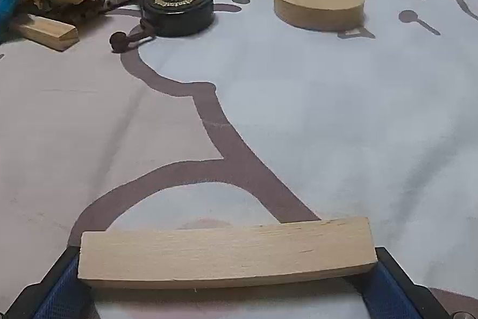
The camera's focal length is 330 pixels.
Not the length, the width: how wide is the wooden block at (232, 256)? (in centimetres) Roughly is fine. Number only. 2
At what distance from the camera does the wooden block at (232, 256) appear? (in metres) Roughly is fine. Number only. 0.10
